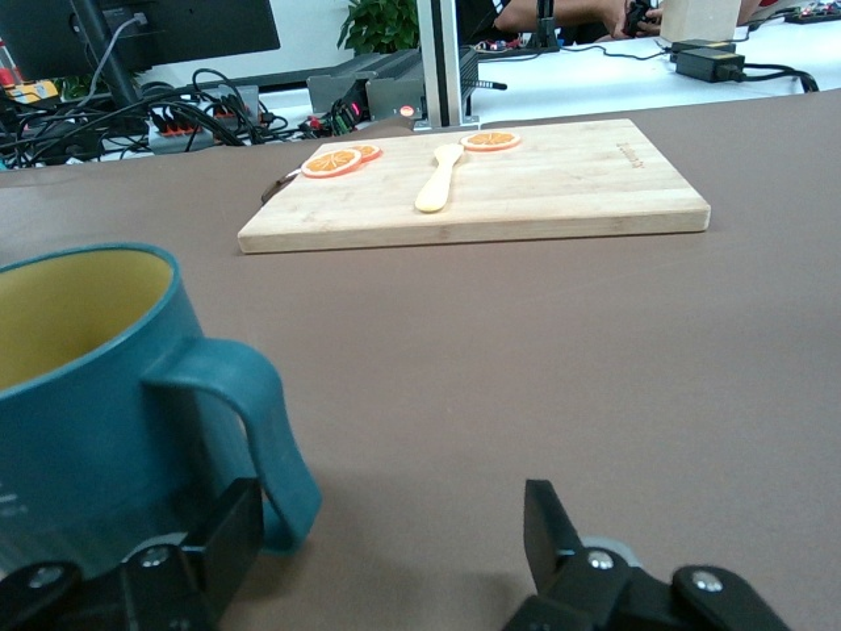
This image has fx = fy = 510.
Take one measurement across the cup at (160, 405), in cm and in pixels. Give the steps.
Actual size: about 8.4 cm
Opposite edges: (160, 250), (160, 534)
Apparent size = 534 - 250 = 284 px
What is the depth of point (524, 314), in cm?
27.9
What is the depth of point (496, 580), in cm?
15.9
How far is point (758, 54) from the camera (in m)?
0.84
